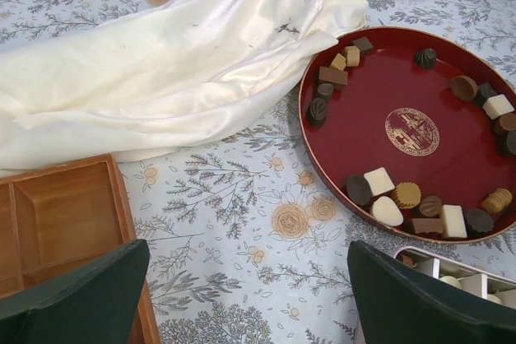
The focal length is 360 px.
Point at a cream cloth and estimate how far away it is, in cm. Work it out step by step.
Position in the image: (141, 86)
Edges: (104, 24), (146, 157)
Size in pixels = sqrt((146 - 104)^2 + (157 - 24)^2) = 139 px
Physical size ≈ 14.3 cm
Distance from the camera = focal length * physical size / size in pixels = 360 * 14.3 / 139 = 37.0 cm
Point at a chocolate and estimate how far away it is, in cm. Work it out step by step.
Position in the image: (318, 104)
Edges: (316, 98), (316, 127)
Size in pixels = 127 - 98 = 29 px
Physical size ≈ 3.5 cm
Distance from the camera = focal length * physical size / size in pixels = 360 * 3.5 / 29 = 43.4 cm
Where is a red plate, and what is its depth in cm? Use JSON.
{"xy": [453, 164], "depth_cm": 42.5}
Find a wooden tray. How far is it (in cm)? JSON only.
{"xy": [37, 221], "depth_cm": 34.0}
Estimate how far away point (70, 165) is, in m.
0.32
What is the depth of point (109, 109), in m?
0.36
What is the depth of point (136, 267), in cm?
13.4
